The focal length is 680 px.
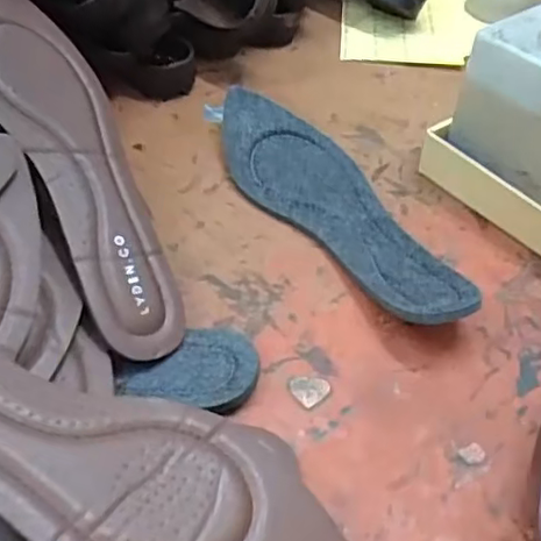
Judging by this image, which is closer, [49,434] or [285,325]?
[49,434]

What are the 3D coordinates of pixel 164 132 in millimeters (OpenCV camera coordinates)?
(-81, -107, 523)

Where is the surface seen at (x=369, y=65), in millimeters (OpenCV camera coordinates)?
(90, -186, 605)

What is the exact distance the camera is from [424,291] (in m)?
0.392

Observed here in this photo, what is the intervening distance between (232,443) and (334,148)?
0.838 ft

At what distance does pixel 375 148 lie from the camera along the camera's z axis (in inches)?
20.54

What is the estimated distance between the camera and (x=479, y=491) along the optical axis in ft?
1.102

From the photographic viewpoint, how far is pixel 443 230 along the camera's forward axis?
0.465 m

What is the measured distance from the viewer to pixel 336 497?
33.2 cm

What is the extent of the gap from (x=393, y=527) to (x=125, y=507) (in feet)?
0.407

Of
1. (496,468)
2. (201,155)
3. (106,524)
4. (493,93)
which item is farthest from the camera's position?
(201,155)

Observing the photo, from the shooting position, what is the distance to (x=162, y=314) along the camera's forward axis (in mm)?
373

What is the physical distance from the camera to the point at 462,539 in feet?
1.053

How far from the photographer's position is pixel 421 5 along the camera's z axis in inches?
24.80

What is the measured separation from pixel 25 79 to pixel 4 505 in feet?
0.754

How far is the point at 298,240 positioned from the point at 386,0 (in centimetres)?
31.7

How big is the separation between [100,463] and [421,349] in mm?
189

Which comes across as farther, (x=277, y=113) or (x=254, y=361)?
(x=277, y=113)

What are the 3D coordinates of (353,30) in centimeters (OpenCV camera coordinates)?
(8.0, -23.3, 64.5)

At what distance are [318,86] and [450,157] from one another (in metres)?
0.160

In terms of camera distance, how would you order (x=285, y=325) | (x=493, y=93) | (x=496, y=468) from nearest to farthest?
1. (x=496, y=468)
2. (x=285, y=325)
3. (x=493, y=93)

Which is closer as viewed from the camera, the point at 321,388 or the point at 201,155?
the point at 321,388

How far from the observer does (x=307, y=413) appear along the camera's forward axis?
36.2 centimetres
